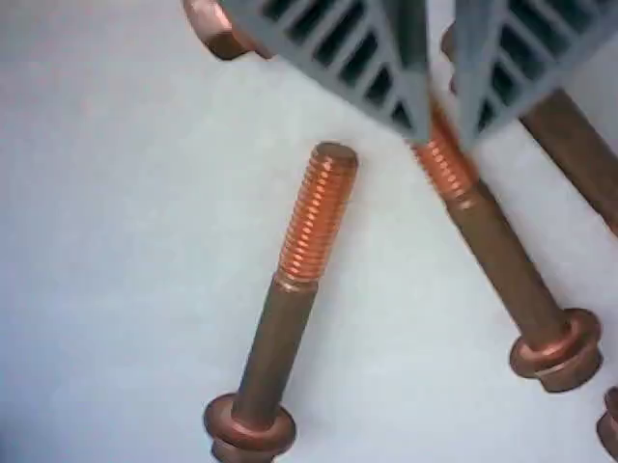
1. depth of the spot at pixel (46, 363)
163 mm
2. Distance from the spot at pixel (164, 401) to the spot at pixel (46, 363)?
47 mm
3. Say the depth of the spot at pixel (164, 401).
159 mm
